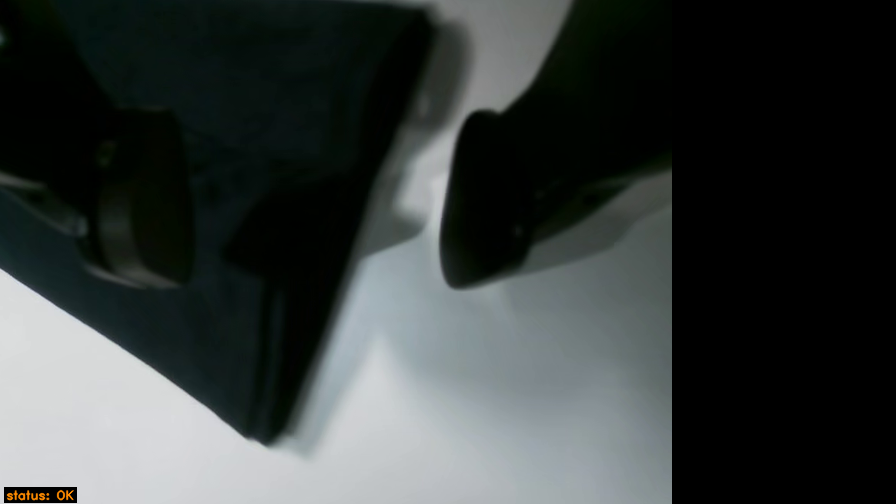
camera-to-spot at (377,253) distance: 15.5 cm.
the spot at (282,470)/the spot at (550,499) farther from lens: The spot at (282,470).
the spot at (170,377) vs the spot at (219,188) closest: The spot at (219,188).
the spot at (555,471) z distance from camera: 13.2 cm.
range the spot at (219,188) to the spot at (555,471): 14.6 cm.
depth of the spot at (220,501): 17.6 cm.
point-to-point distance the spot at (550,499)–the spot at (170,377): 15.3 cm.
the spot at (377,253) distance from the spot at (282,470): 9.6 cm.
